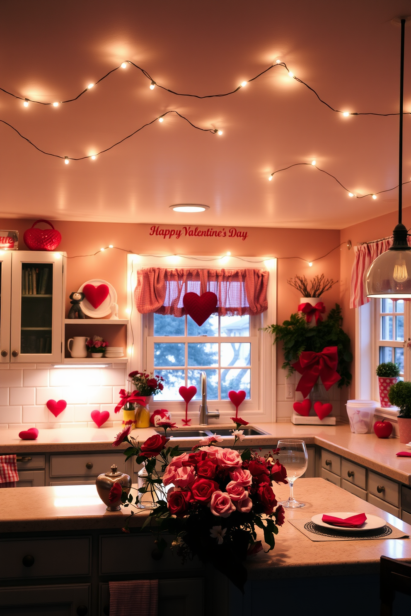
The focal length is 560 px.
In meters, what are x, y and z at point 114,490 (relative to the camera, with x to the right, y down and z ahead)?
(-0.28, 0.56, 1.71)

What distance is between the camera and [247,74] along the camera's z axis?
1.79 m

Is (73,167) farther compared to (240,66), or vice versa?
(73,167)

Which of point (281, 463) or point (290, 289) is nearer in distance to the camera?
point (281, 463)

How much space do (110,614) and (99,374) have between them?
8.27 ft

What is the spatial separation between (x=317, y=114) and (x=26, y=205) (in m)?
2.31

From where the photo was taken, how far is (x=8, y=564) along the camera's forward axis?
6.21ft

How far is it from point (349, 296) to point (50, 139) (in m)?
2.88

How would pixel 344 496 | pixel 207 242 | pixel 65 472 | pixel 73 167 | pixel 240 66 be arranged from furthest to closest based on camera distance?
pixel 207 242
pixel 65 472
pixel 73 167
pixel 344 496
pixel 240 66

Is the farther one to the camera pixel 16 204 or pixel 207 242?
pixel 207 242

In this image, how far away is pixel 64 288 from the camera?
4055mm

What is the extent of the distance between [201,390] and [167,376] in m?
0.30

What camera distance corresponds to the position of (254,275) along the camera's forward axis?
4535mm

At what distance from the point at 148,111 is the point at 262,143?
1.94 feet

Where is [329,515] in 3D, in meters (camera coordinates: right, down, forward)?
(0.43, 0.71, 1.91)

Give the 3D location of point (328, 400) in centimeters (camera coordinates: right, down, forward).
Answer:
(101, 76, 461)

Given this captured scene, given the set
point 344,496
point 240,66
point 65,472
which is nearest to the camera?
point 240,66

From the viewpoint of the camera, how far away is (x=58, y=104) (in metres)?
2.05

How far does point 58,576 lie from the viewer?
1914 millimetres

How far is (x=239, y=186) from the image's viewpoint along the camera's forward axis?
3.23 m

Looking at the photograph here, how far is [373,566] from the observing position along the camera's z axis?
1.61 meters

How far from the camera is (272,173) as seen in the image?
296 centimetres

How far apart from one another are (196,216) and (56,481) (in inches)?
82.4
